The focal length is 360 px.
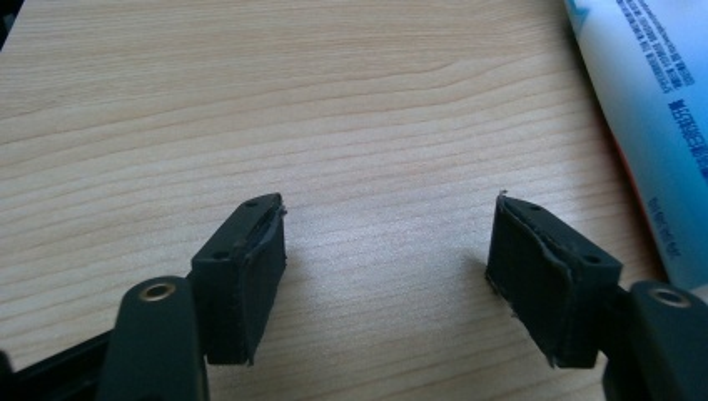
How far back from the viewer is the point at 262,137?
0.428 feet

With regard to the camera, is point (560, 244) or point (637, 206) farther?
point (637, 206)

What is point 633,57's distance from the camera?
0.397ft

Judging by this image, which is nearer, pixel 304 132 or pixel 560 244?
pixel 560 244

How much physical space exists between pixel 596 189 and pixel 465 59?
7.3 cm

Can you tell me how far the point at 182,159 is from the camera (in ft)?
0.41

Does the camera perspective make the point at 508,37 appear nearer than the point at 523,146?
No

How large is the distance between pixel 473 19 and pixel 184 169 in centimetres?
14.2

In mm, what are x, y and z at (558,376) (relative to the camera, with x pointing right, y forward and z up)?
(53, 94, -46)

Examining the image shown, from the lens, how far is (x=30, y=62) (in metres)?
0.15

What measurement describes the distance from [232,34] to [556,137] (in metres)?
0.14

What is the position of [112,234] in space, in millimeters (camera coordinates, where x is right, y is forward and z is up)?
(-75, 112, -11)

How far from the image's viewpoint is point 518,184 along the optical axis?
0.402 feet

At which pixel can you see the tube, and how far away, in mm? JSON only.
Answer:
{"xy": [647, 107], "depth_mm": 113}

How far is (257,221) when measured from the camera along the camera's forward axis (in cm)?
8.0

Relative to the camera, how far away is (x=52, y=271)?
0.350 feet

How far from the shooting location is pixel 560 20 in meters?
0.17

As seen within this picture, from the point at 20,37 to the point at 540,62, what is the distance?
222mm
